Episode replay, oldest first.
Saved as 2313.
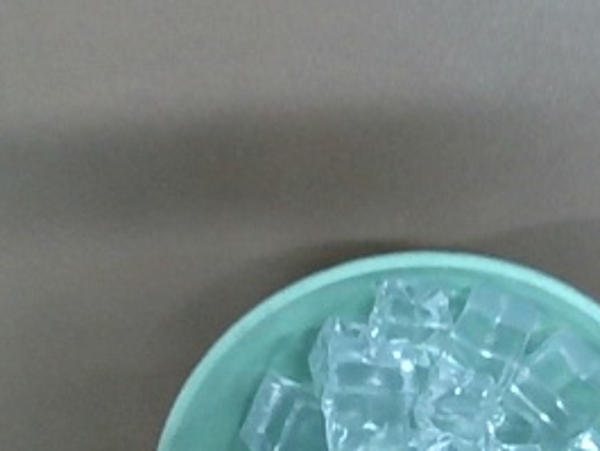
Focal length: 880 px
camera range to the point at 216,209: 10.2 inches
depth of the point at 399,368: 9.1 inches
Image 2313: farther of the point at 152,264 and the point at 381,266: the point at 152,264
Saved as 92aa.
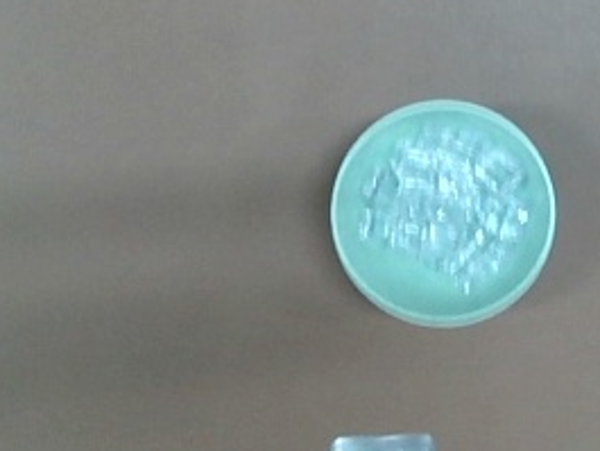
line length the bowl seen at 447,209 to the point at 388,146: 2.2 inches
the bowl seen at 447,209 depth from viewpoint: 21.6 inches
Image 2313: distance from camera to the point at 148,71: 10.1 inches
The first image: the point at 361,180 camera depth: 9.9 inches
